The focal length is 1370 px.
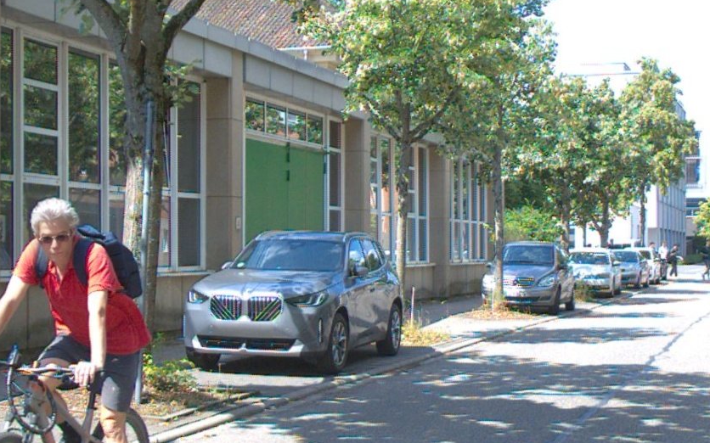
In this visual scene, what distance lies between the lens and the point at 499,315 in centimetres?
2932

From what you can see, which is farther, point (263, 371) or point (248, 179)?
point (248, 179)

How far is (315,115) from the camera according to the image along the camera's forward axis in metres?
28.6

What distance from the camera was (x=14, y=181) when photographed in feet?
56.8

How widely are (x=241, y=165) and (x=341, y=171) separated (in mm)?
7111

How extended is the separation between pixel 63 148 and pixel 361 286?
4554mm

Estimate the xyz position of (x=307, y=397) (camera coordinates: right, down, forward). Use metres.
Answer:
(-0.49, 1.74, 14.19)

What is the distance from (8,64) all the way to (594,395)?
8.36 metres

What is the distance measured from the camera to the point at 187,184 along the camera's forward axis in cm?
2311

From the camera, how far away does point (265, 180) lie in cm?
2585

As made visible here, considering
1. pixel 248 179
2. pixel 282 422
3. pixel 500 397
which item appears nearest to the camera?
pixel 282 422

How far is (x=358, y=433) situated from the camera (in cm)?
1137

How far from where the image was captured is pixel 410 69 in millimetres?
21220

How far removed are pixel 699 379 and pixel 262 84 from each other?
35.8 feet

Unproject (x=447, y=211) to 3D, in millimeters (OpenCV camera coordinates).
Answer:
(2567, -255, 37862)

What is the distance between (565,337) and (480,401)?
32.8 feet

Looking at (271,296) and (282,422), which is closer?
(282,422)

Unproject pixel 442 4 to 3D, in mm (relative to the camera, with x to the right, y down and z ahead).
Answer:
(1332, -3148, 20953)

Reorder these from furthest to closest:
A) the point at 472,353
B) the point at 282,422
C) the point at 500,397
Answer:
the point at 472,353 > the point at 500,397 > the point at 282,422

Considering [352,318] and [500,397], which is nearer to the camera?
[500,397]

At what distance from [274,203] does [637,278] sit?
26.8 meters

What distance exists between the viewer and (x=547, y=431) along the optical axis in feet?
37.0

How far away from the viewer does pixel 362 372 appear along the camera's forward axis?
1645 centimetres
